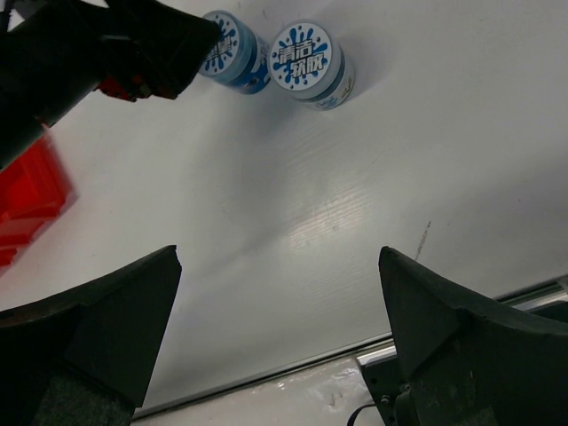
distance from camera to the spot at (109, 43): 239 millimetres
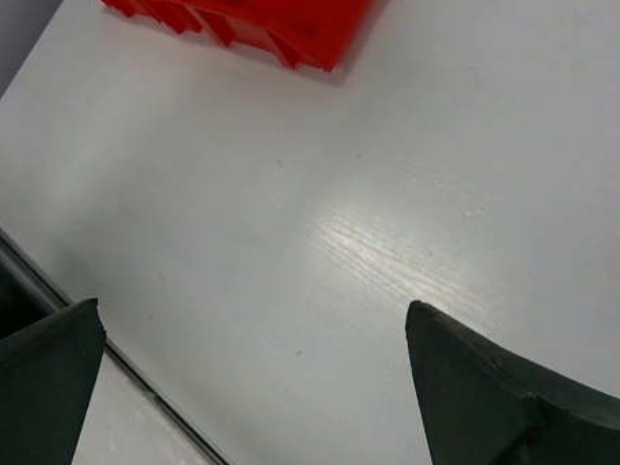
distance from camera to the spot at (157, 324): 515 millimetres
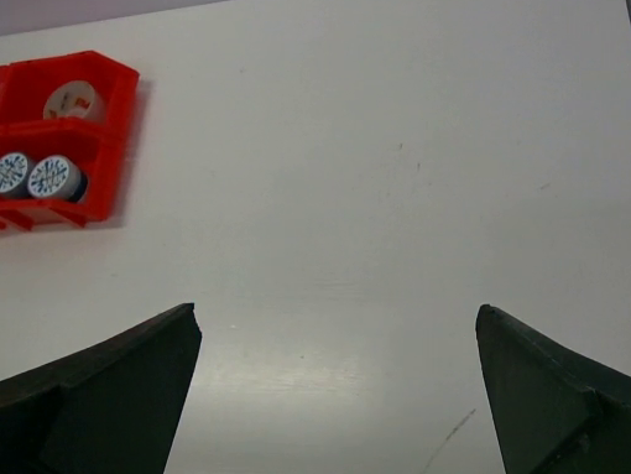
distance from camera to the spot at (97, 81): 756 millimetres
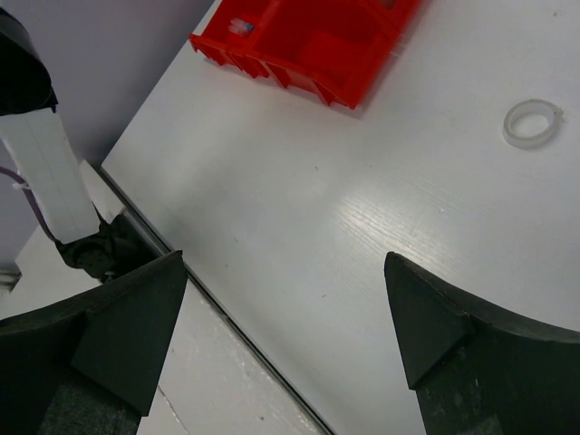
distance from camera to the spot at (154, 276): 118 millimetres
